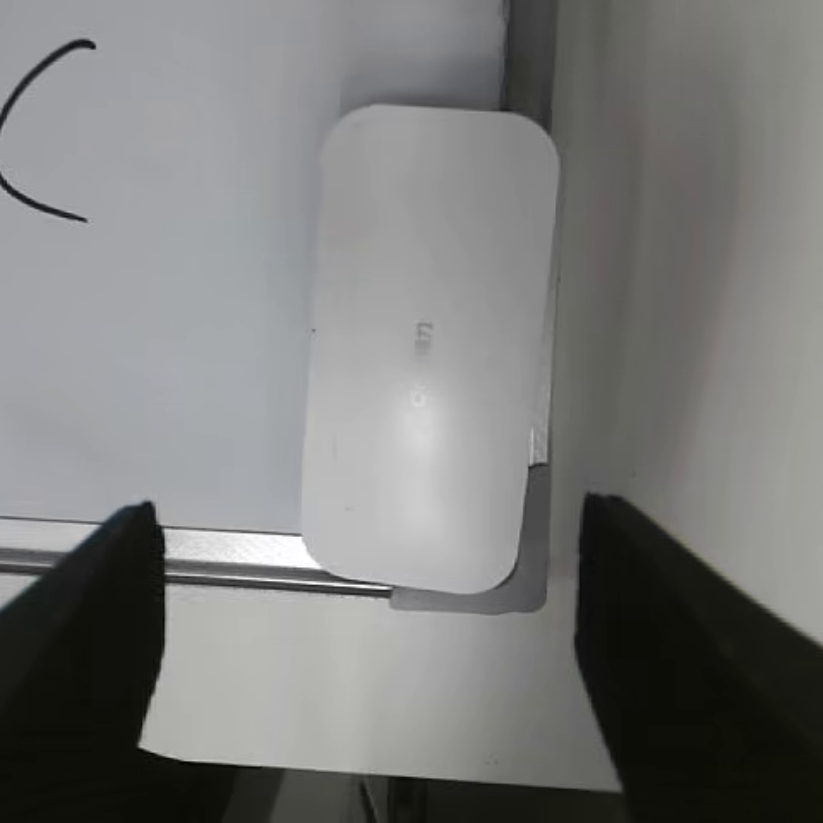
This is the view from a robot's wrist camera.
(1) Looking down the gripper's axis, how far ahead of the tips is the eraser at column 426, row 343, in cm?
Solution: 11.7 centimetres
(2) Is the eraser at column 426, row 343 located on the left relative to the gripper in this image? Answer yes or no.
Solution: No
